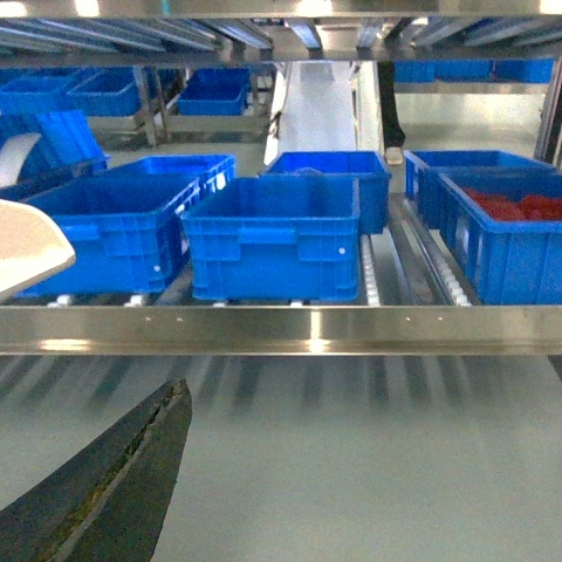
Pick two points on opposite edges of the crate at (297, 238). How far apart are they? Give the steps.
True span ≈ 31.8 cm
Edge pixels: (189, 238), (357, 238)
Apparent span = 357 - 189 = 168 px
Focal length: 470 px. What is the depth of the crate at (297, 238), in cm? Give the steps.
Depth = focal length × true span / apparent span = 470 × 31.8 / 168 = 89.0 cm
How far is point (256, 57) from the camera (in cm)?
127.7
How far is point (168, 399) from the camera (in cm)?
9.0
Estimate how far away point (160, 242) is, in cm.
95.0
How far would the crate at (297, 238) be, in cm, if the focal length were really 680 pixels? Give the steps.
Depth = focal length × true span / apparent span = 680 × 31.8 / 168 = 128.7 cm
